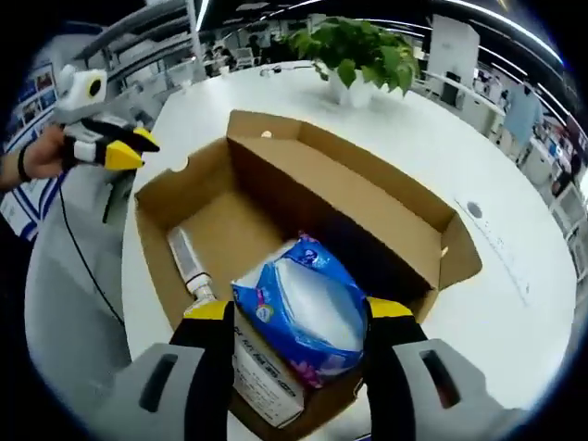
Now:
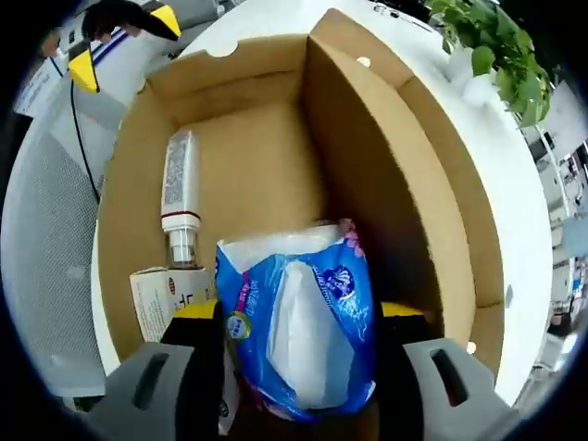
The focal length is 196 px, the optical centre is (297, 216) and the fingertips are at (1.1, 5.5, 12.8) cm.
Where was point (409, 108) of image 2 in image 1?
[310, 146]
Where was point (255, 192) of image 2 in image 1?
[237, 246]
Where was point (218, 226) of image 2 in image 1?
[224, 277]
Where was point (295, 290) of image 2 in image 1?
[285, 269]
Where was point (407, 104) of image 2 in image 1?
[307, 144]
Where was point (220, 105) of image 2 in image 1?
[191, 203]
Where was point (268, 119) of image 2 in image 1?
[225, 201]
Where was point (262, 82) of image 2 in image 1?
[212, 178]
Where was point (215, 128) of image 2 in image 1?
[194, 219]
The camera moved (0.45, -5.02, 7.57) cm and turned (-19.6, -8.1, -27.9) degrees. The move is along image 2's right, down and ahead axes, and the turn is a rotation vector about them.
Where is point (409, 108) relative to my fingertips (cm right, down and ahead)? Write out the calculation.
In image 1: (310, 146)
Lens distortion: too large to triangulate
Depth by eye ≈ 18.6 cm
Right of the camera ≈ 14.0 cm
Down from the camera ≈ -13.3 cm
From the fingertips = (right, down, depth) - fingertips = (14.0, -13.3, 18.6) - (1.1, 5.5, 12.8) = (12.9, -18.8, 5.8) cm
Between the fingers? no
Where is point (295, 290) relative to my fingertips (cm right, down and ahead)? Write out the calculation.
In image 1: (285, 269)
Lens distortion: small
Without the rotation = (285, 269) rotated by (19.6, 8.1, 27.9) degrees = (305, 198)
Disparity in y = 198 - 290 = -92 px
Pixels from centre = 198 - 216 = -18 px
Depth = (focal length * move down - pixels from centre * move ahead) / disparity = (196 * (-5.02) - (-18) * 7.57) / (-92) = (-983.92 - (-136.26)) / (-92) = -847.66 / (-92) = 9.2 cm
Right of the camera ≈ -0.1 cm
Down from the camera ≈ 3.7 cm
From the fingertips = (right, down, depth) - fingertips = (-0.1, 3.7, 9.2) - (1.1, 5.5, 12.8) = (-1.2, -1.8, -3.6) cm
Between the fingers? no
